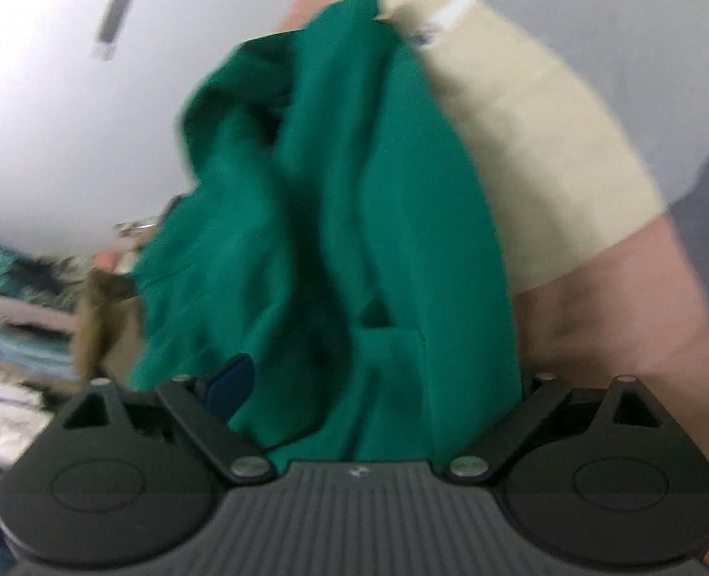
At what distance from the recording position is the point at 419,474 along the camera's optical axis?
0.188ft

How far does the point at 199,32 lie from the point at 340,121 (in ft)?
4.86

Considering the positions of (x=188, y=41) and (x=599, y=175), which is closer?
(x=599, y=175)

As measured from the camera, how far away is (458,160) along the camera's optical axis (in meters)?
0.14

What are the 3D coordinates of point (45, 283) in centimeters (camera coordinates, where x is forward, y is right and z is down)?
(142.5, -160.5, -0.1)

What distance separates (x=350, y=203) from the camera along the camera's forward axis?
193 millimetres

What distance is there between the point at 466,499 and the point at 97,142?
2014mm

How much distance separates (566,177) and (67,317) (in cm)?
191.3

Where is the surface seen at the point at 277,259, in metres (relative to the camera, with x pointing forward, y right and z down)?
(0.204, -0.043, -0.016)

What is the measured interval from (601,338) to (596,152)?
74 millimetres

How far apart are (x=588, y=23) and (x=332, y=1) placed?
15.98 inches

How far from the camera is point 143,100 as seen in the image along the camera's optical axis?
1331 mm

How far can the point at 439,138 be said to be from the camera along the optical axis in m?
0.15

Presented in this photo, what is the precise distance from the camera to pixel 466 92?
0.600 ft

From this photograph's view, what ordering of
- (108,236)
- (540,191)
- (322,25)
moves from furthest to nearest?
1. (108,236)
2. (322,25)
3. (540,191)

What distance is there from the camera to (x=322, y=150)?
231 mm

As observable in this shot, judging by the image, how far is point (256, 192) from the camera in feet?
0.76

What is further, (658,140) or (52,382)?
(52,382)

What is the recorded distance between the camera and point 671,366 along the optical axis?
0.08 m

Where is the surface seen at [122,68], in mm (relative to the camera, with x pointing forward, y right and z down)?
(1169, -1020, -944)

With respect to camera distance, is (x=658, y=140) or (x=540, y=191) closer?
(x=658, y=140)

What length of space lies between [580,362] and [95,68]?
1863mm

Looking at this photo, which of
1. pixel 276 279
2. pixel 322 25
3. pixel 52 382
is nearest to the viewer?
pixel 276 279
